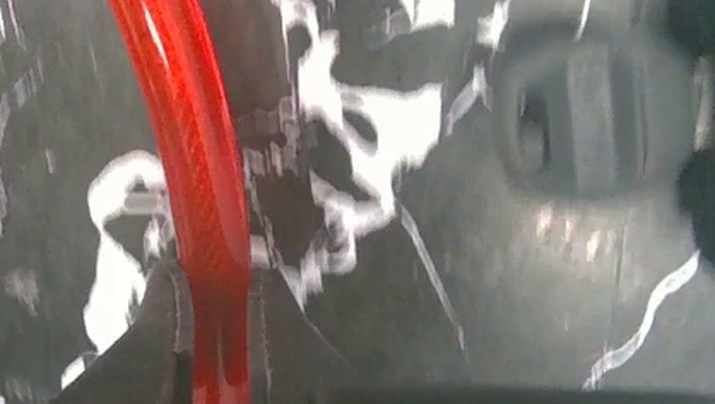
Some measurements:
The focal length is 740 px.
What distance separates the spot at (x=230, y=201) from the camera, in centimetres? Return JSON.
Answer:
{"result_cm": 12.4}
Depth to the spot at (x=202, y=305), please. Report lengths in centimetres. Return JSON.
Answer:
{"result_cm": 12.6}
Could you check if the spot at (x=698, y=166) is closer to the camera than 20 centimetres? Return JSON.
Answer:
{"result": true}
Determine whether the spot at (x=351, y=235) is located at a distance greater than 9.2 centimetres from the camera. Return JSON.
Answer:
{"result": true}
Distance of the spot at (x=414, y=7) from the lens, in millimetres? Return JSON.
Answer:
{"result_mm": 131}
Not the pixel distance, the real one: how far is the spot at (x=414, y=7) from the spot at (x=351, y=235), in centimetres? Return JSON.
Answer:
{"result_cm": 4.5}
